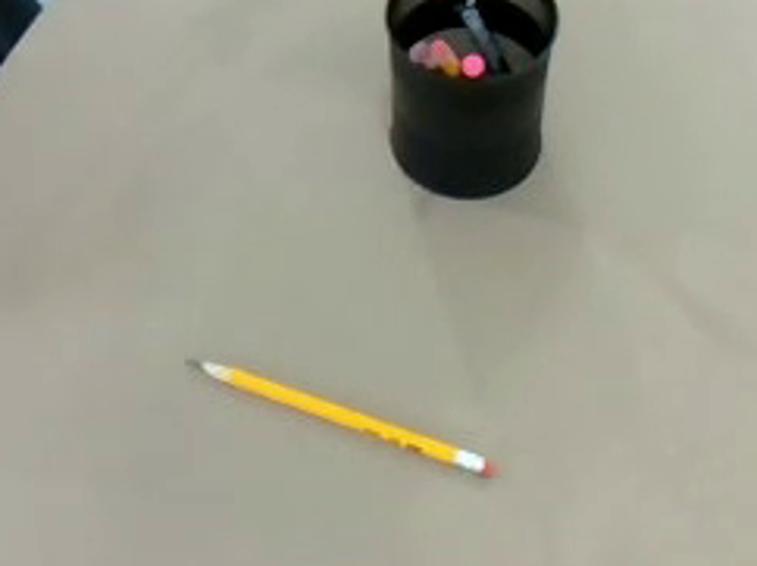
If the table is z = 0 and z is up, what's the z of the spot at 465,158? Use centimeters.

3.4 centimetres

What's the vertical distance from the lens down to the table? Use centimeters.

51.0 centimetres

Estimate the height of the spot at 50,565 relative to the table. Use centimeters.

0.0 centimetres

